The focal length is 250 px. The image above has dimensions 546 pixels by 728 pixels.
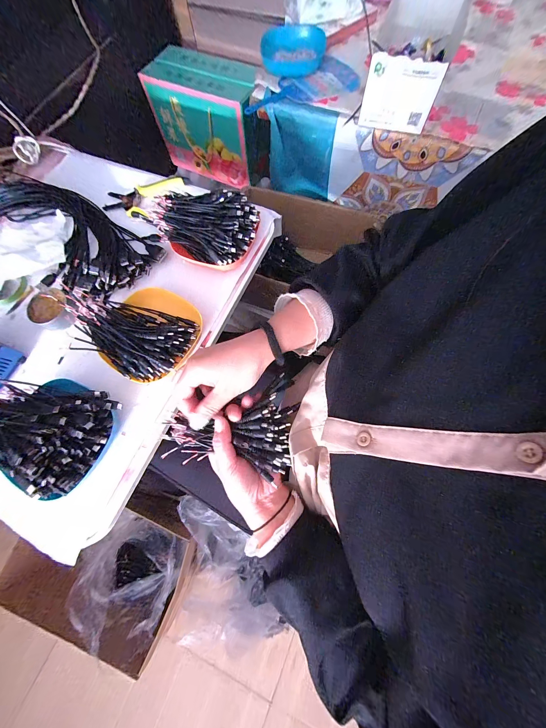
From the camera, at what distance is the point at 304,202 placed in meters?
0.701

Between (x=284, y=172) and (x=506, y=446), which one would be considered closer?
(x=506, y=446)

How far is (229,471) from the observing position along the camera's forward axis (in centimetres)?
28.3

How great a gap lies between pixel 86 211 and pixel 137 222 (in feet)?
0.354

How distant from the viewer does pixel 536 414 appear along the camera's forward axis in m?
0.202

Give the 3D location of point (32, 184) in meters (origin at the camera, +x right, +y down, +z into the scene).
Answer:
(-0.457, -0.342, 0.480)

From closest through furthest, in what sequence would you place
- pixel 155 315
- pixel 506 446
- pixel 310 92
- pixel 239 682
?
pixel 506 446, pixel 155 315, pixel 310 92, pixel 239 682

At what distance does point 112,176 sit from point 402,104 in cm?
56.1

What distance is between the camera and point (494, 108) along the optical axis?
1.590 ft

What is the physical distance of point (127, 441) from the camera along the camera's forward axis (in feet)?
1.165

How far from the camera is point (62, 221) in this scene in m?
0.477

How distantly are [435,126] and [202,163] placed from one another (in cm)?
68.1

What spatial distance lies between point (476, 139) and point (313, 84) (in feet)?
1.118

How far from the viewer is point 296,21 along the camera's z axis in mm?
554

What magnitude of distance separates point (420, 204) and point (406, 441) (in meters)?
0.643

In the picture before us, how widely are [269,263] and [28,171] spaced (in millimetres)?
532

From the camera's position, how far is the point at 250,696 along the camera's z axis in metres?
0.658

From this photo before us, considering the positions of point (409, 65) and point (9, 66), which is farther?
point (9, 66)

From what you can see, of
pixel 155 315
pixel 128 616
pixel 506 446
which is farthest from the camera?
pixel 128 616

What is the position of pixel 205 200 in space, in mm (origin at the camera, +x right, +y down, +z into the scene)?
(-103, -249, 384)

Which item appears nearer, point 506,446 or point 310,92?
point 506,446

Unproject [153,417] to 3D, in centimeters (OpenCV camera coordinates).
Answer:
(-16.9, 7.5, 35.7)

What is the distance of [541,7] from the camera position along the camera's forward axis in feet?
1.936
